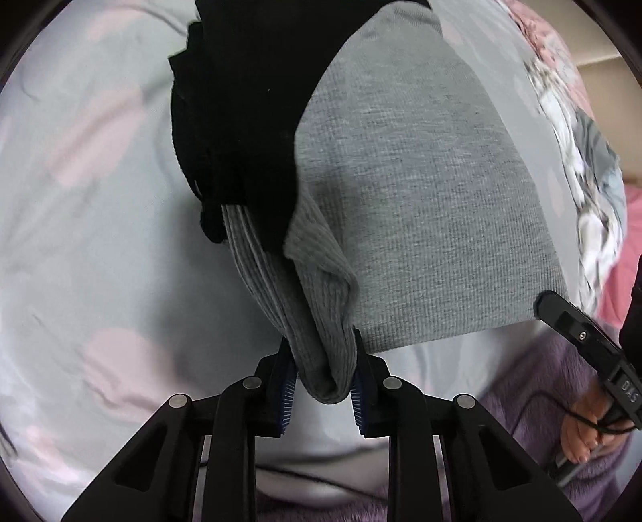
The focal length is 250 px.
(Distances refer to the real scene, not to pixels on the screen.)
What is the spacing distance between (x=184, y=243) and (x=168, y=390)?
81 mm

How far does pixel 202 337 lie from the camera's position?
0.367ft

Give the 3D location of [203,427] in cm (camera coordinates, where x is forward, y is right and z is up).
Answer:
(5.9, -3.6, -4.8)

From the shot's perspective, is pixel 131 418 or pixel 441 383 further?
pixel 441 383

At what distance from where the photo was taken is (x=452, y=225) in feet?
0.40

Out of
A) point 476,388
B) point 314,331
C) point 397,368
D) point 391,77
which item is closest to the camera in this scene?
point 314,331

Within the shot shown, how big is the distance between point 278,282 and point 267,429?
0.151 feet

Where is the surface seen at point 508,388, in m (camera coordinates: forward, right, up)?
(0.206, 0.224, -0.139)

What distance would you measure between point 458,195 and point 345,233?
0.238 ft

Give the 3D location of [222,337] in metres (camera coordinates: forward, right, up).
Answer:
(0.115, -0.050, -0.033)

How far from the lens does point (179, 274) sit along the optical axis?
0.347 ft

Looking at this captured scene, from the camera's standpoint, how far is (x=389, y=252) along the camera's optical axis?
0.378 ft

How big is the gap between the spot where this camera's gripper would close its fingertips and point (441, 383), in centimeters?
11.7

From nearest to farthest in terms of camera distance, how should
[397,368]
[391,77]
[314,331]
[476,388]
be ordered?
1. [314,331]
2. [391,77]
3. [397,368]
4. [476,388]

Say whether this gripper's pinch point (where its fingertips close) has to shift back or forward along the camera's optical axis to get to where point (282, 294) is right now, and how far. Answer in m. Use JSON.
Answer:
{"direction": "back", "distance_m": 0.052}

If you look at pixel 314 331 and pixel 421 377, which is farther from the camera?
pixel 421 377

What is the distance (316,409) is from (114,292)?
0.440 ft

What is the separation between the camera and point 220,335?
11.5 centimetres

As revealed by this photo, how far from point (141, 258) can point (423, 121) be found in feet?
0.55

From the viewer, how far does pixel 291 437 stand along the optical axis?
132mm

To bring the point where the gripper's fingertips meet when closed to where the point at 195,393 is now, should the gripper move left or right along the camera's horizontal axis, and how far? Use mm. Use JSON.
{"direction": "left", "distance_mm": 69}

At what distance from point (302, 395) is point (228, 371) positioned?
0.04 m

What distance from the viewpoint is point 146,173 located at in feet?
0.31

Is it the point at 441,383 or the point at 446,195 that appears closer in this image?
the point at 446,195

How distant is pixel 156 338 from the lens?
10.4 centimetres

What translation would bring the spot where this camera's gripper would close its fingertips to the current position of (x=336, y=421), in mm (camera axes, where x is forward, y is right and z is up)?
(10, 11, -63)

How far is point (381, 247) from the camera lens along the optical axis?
115 millimetres
